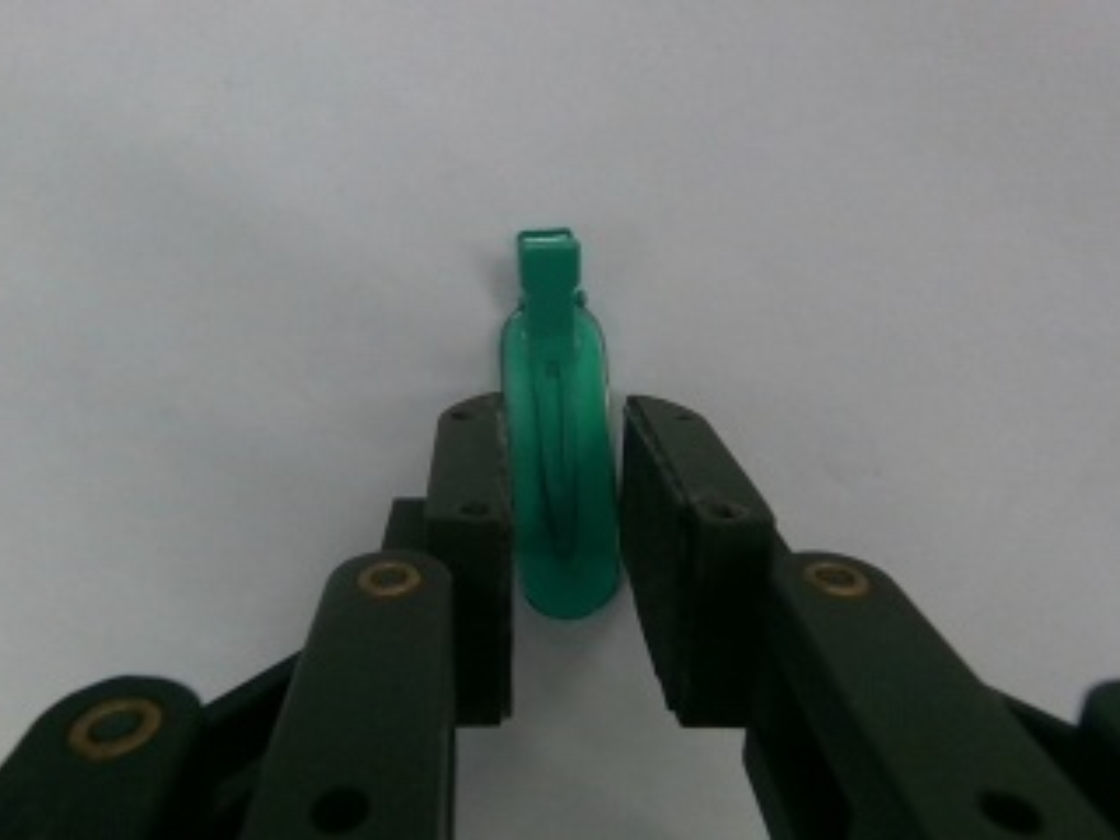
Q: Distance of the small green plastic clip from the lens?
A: approximately 9.2 centimeters
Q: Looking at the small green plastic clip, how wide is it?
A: approximately 1.2 centimeters
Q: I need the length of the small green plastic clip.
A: approximately 4.7 centimeters
